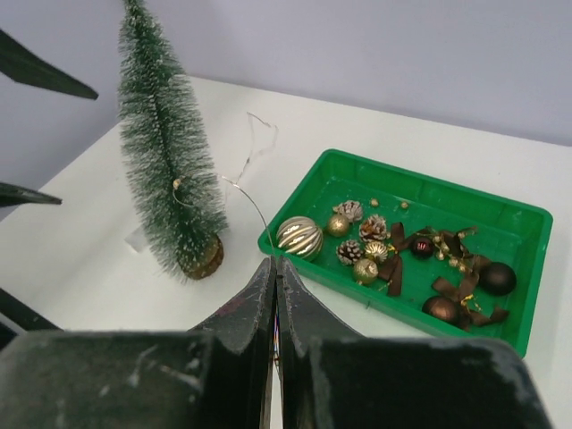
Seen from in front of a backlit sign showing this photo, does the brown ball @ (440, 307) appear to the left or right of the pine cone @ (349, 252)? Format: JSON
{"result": "right"}

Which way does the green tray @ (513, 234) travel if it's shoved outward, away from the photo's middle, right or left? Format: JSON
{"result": "right"}

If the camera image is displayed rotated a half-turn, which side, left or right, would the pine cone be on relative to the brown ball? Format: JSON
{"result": "right"}

